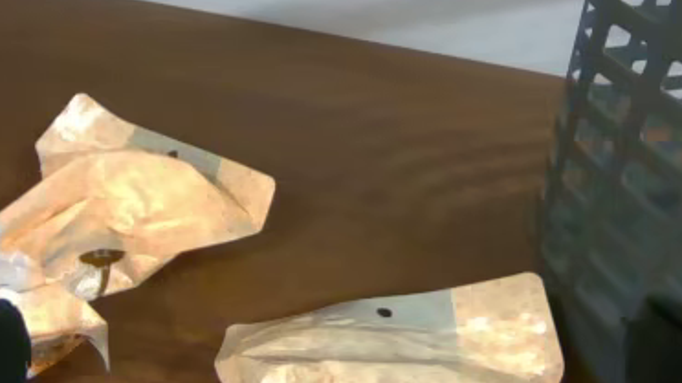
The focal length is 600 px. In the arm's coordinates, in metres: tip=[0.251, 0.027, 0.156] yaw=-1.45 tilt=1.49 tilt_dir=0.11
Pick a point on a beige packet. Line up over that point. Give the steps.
Beige packet: at (426, 369)
Where the gripper would land: below the picture
Gap right in the picture ≈ 0.053 m
Gap up in the picture ≈ 0.084 m
Picture right, in the arm's axes = (cos(yaw), sin(yaw)) = (cos(-1.45), sin(-1.45)) = (0.121, -0.993)
Picture up, in the arm's axes = (-sin(yaw), cos(yaw)) = (0.993, 0.121)
Move = gap right · picture right + gap up · picture up = 0.053 · (0.121, -0.993) + 0.084 · (0.993, 0.121) = (0.090, -0.042) m
New position = tip + move = (0.251, 0.027) + (0.090, -0.042) = (0.341, -0.015) m
Distance to move = √(0.090² + (-0.042)²) = 0.099 m
Lined up before the move (within 0.02 m)? 0.099 ≥ 0.02, so no
